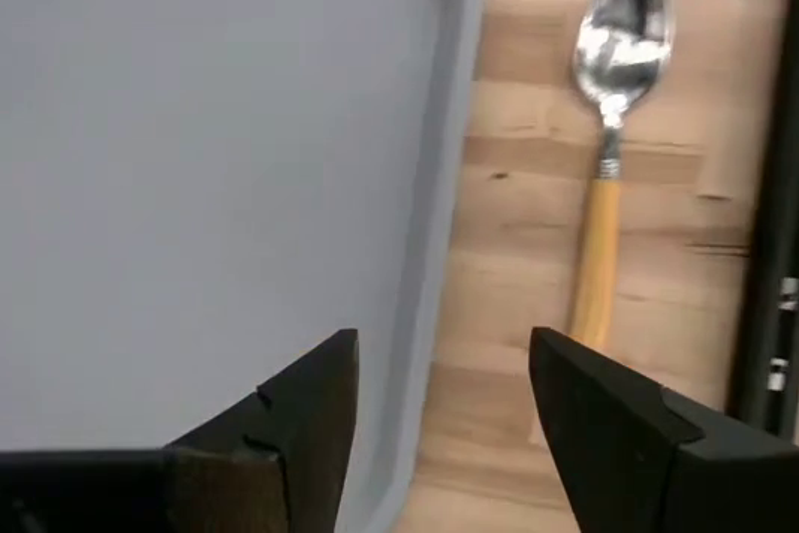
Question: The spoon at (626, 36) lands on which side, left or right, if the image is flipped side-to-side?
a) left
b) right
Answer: a

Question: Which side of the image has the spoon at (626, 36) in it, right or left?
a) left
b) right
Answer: b

